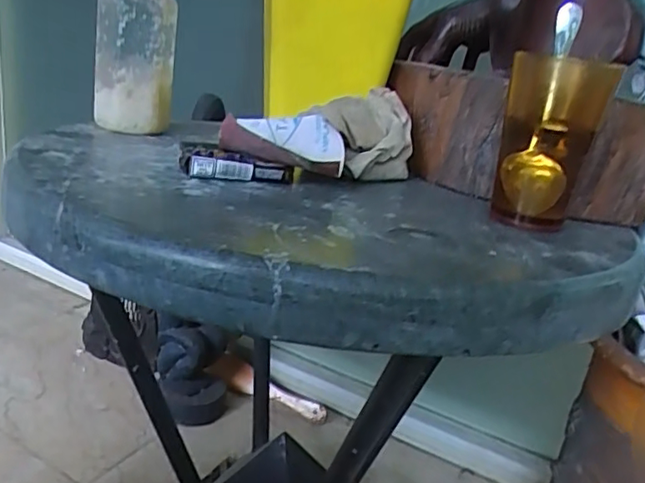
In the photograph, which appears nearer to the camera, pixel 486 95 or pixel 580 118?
pixel 580 118

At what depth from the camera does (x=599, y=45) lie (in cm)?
59.9

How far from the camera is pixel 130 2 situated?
21.35 inches

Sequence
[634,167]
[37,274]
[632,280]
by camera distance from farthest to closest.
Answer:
[37,274]
[634,167]
[632,280]

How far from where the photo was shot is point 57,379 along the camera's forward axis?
95.1cm

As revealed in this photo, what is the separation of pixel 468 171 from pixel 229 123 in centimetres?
22.4

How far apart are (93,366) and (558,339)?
0.86 meters

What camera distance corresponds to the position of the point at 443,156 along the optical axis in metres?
0.56

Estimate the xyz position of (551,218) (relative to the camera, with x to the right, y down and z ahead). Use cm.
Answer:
(17.4, -1.8, 45.9)

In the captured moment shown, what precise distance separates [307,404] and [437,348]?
0.69 metres

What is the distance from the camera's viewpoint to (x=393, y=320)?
0.31 m

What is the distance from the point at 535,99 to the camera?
0.46 meters

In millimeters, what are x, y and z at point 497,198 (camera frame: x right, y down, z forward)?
(137, -33, 471)

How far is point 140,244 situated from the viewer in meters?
0.32

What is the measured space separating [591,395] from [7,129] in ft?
3.97

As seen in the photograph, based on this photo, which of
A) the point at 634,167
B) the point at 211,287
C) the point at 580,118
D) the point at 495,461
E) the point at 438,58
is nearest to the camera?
the point at 211,287

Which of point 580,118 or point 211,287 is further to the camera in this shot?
point 580,118

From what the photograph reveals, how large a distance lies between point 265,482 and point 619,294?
0.41 meters

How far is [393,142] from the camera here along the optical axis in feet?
1.76

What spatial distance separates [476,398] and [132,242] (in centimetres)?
68.9

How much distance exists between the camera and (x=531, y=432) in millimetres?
882

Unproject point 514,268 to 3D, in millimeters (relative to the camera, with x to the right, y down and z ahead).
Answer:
(114, 16, 360)

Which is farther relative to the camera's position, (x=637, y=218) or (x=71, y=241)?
(x=637, y=218)
